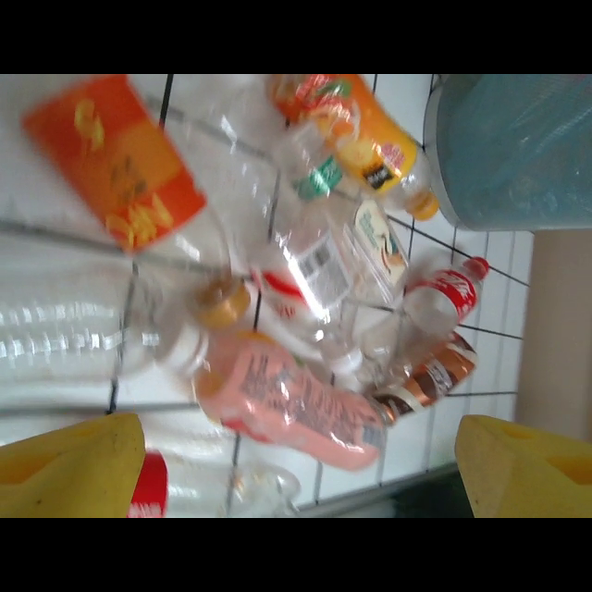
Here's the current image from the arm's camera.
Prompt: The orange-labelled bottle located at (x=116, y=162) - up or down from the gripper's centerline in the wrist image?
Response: Up

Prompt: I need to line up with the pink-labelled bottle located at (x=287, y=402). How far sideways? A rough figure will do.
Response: Left 7 millimetres

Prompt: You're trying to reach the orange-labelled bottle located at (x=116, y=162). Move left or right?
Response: Left

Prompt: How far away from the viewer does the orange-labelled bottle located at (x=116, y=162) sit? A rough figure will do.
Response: ~176 millimetres

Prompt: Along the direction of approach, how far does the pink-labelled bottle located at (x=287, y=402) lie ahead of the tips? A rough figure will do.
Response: ~117 millimetres

